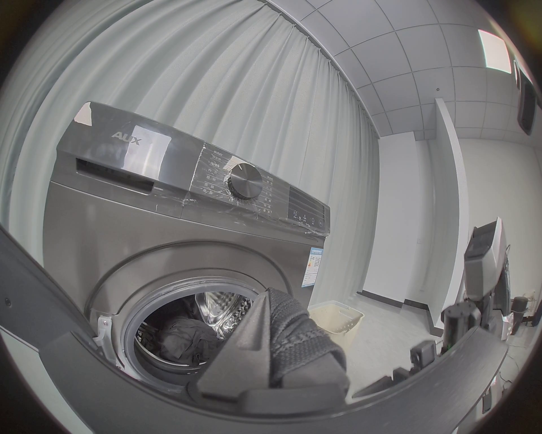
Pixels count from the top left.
As far as I can tell, the drum at pixel 187,334 is 35.4 cm from the camera.
The distance of the drum at pixel 187,334 from the spot at 171,144 is about 53.6 cm.
The distance from the camera to the spot at 200,92 is 55.9 cm.
The spot at 399,191 sits deeper in the scene than the spot at 171,144, by 176.9 cm.
The distance between the lens and the spot at 309,290 is 39.4 cm.
The spot at 271,194 is at a depth of 28.1 cm.
